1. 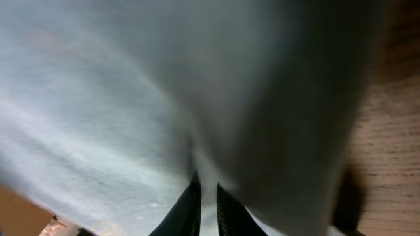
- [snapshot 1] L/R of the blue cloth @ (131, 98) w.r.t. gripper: left
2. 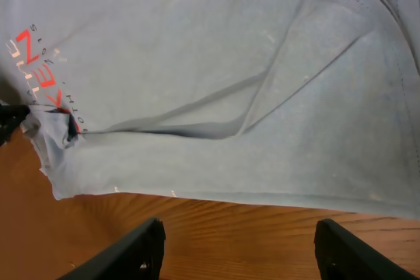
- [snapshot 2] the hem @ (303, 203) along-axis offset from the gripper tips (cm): 11
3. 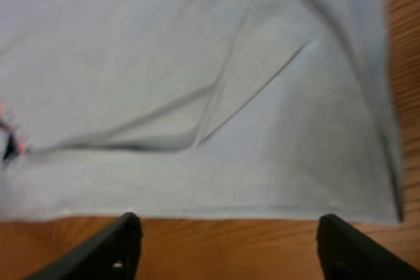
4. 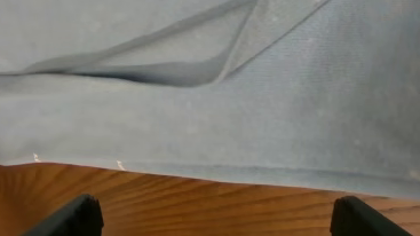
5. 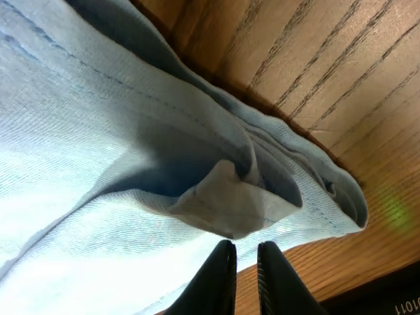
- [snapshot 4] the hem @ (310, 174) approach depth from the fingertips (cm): 10
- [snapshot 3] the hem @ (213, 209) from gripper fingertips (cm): 17
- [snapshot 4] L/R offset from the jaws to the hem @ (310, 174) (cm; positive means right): +6
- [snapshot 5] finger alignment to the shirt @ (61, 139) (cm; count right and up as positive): (-6, +3)
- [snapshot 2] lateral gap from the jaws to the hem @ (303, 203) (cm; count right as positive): +6
